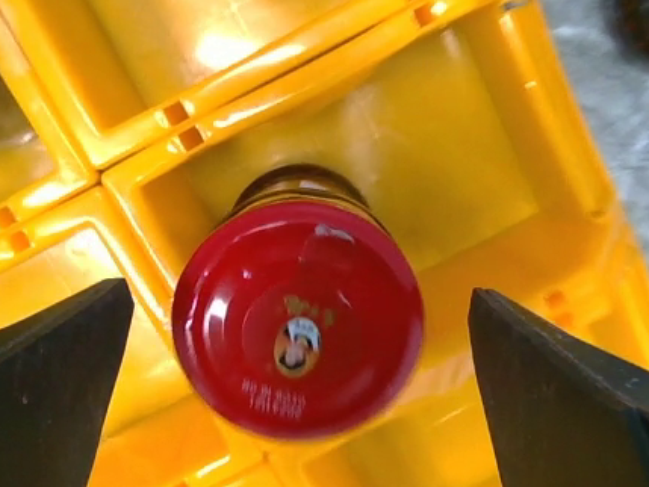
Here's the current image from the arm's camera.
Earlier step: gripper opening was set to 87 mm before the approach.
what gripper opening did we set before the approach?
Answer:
87 mm
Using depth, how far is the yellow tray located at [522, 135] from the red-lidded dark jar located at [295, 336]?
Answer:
16.1 centimeters.
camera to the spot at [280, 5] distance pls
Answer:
26.0 centimeters.
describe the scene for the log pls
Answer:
Wrist view looking down at yellow plastic bins set side by side. A jar with a glossy red lid, with a small portrait logo and printed text on it, sits in one of them. Two dark gripper fingers come in from the left and right, and a grey surface shows at the top right.
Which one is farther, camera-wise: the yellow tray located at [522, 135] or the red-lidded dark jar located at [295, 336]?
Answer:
The yellow tray.
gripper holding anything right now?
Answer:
No, fingers are open and empty
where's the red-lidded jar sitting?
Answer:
It's in one of the yellow plastic bins.
